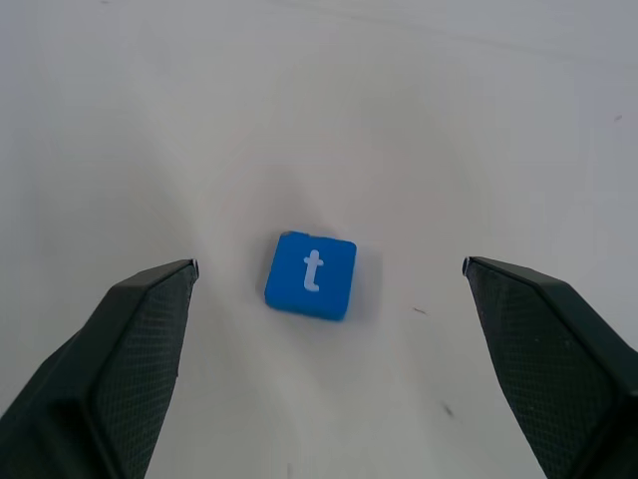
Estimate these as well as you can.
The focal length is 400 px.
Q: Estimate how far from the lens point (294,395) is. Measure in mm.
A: 141 millimetres
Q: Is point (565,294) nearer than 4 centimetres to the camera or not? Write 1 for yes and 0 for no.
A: 0
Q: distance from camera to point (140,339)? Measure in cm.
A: 6.8 centimetres
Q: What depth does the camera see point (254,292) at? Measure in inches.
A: 6.4 inches
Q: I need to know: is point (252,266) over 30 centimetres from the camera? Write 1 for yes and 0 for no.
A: 0
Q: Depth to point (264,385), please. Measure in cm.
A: 14.2 centimetres
